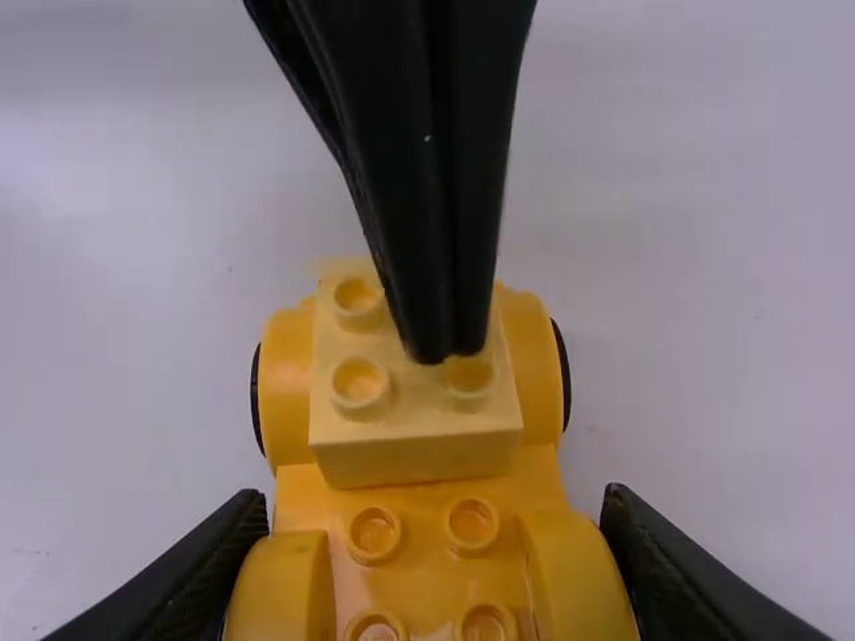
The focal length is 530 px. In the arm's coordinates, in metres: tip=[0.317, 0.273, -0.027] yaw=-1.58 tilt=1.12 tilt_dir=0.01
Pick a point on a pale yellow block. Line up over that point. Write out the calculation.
Pale yellow block: at (416, 453)
Where the gripper would land: (432, 518)
Gap right in the picture ≈ -0.002 m
Gap up in the picture ≈ 0.003 m
Picture right, in the arm's axes = (cos(yaw), sin(yaw)) = (cos(-1.58), sin(-1.58)) = (-0.009, -1.000)
Picture up, in the arm's axes = (-sin(yaw), cos(yaw)) = (1.000, -0.009)
Move = gap right * picture right + gap up * picture up = -0.002 * (-0.009, -1.000) + 0.003 * (1.000, -0.009) = (0.003, 0.002) m
New position = tip + move = (0.317, 0.273) + (0.003, 0.002) = (0.320, 0.275) m
Distance to move = sqrt(0.003^2 + 0.002^2) = 0.004 m
Already lined up (within 0.02 m)? 0.004 < 0.02, so yes
